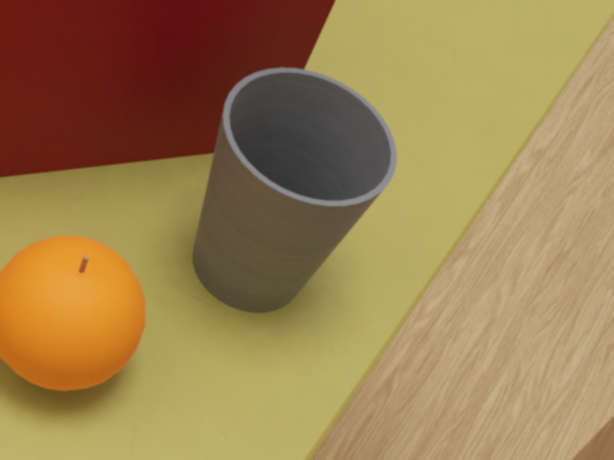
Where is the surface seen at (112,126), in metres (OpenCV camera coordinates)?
(-0.099, -0.053, 0.682)

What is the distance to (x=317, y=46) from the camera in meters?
0.822

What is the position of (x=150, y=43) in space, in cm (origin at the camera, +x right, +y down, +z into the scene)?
(-7.5, -8.9, 64.3)

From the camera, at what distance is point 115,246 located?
26.62 inches

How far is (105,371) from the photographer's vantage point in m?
0.588

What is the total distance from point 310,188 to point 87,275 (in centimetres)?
15.0

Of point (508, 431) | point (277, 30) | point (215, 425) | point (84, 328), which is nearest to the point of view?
point (84, 328)

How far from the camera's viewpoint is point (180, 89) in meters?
0.681

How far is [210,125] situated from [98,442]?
0.633 ft

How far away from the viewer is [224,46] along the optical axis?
0.667 metres

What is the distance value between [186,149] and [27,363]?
187 mm

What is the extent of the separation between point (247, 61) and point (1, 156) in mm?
132

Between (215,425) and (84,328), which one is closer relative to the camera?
(84,328)

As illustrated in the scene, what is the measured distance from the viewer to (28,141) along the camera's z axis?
0.665 metres

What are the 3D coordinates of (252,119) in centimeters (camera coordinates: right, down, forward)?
(-2.6, -5.4, 65.5)

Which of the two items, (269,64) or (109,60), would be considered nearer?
(109,60)

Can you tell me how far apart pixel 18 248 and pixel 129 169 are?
8.3cm

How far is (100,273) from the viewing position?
1.912 ft

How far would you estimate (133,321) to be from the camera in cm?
58.9

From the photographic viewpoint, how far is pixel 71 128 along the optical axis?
0.671 metres

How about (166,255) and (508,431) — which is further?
(508,431)

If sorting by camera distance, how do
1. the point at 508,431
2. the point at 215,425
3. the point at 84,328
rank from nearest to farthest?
the point at 84,328 < the point at 215,425 < the point at 508,431

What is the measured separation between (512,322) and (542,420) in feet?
0.488
